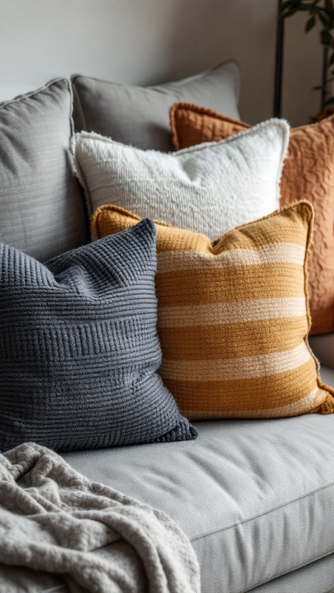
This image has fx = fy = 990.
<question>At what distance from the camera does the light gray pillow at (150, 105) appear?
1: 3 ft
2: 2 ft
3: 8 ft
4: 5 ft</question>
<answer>3</answer>
